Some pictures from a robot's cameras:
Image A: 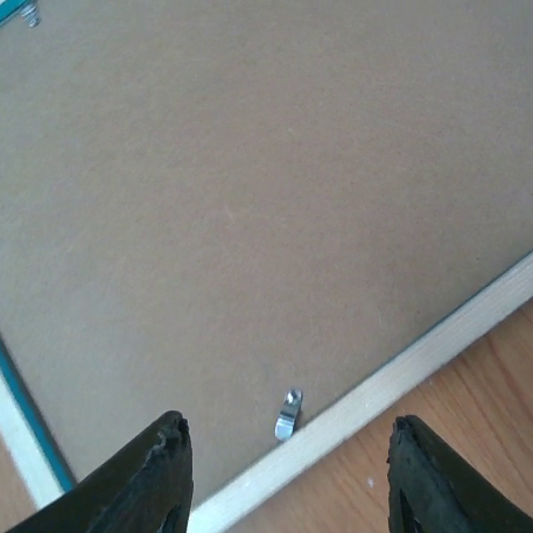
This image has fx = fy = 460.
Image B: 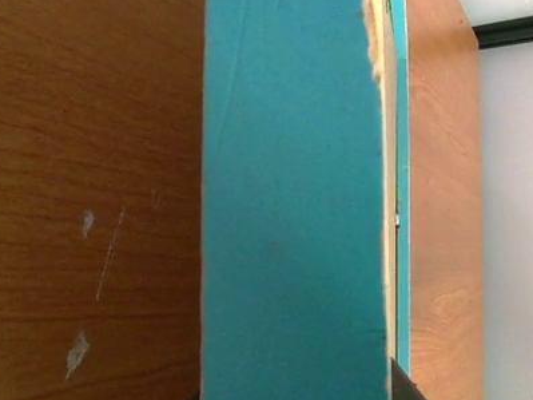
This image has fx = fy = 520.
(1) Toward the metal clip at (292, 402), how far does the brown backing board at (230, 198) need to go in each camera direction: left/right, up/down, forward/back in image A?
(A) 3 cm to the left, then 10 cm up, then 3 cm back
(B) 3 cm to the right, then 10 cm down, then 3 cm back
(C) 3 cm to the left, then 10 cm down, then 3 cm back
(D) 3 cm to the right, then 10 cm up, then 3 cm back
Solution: B
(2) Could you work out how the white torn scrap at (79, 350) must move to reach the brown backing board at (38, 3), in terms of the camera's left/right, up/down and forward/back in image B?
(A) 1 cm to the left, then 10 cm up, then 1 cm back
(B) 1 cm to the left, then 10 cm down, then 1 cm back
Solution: A
